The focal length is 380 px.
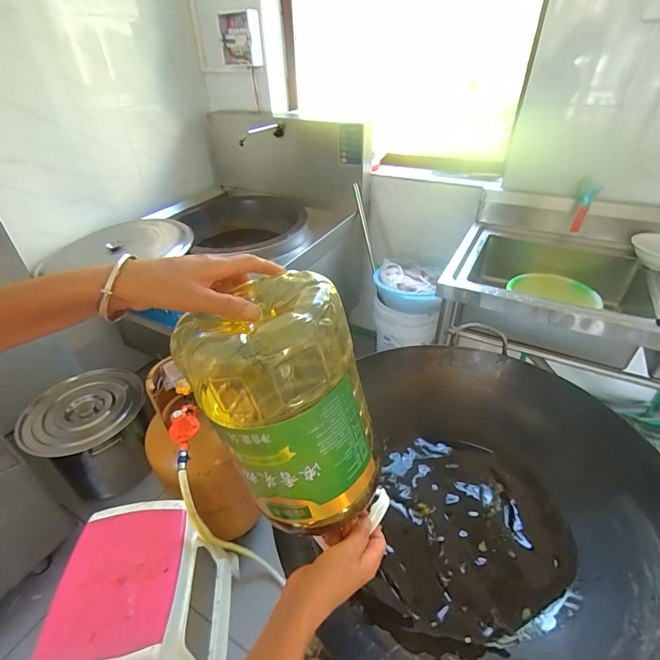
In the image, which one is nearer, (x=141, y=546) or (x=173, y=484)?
(x=141, y=546)

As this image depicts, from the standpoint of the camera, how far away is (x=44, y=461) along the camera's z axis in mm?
1228

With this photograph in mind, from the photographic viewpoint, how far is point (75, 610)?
2.497 feet

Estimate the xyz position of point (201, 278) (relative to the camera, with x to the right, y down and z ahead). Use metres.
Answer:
(-0.115, -0.046, 0.334)

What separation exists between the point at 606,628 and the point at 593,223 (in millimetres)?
1306

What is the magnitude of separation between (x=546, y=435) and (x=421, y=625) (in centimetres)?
40.5

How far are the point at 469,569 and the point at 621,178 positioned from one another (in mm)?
1345

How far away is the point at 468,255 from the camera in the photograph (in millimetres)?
1309

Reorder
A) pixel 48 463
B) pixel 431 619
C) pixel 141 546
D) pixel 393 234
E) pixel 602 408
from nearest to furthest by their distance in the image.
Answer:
pixel 431 619, pixel 602 408, pixel 141 546, pixel 48 463, pixel 393 234

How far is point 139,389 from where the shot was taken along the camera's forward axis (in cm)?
157.1

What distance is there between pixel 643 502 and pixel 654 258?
38.82 inches

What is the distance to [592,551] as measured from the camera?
57.8 cm

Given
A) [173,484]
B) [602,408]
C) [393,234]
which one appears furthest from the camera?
[393,234]

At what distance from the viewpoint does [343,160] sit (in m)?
1.779

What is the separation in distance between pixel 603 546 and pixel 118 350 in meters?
1.886

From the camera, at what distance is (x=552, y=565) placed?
58.2 cm

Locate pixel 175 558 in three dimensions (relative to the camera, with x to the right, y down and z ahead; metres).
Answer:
(-0.345, 0.510, 0.836)

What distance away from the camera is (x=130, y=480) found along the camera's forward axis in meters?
1.504

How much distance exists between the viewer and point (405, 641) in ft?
1.623

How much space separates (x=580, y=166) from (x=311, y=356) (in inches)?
61.30

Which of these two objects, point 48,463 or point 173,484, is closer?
point 173,484

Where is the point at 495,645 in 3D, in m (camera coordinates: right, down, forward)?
(0.224, 0.427, 0.507)
